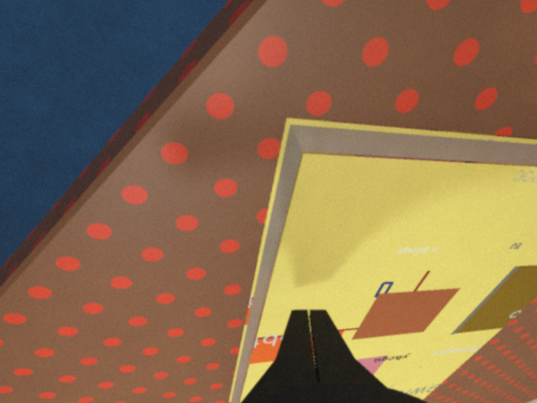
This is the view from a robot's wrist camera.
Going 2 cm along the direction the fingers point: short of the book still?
no
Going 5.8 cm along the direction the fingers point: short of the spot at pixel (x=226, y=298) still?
no
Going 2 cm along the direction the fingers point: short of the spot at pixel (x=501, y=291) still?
yes
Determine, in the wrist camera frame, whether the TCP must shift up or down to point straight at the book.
up
